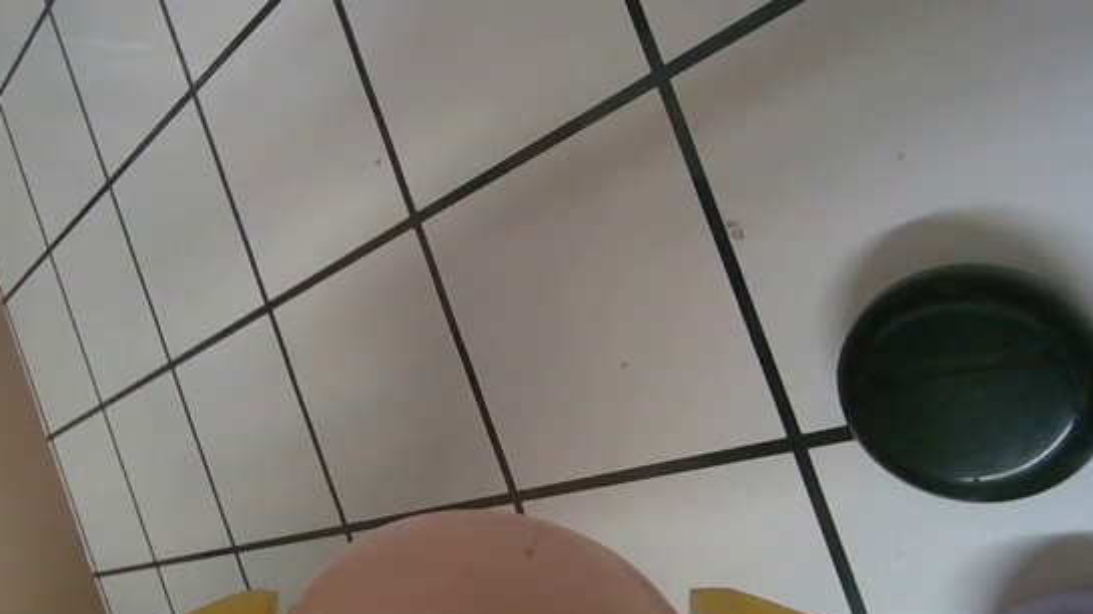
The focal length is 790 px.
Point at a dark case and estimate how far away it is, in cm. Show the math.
Location: (975, 382)
Opposite edges: (975, 265), (975, 502)
Span in the image = 502 - 265 = 237 px
True span ≈ 4.8 cm
Depth = focal length × true span / span in the image = 790 × 4.8 / 237 = 16.0 cm
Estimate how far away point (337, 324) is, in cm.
31.1
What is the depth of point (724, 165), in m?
0.20
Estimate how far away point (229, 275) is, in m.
0.35
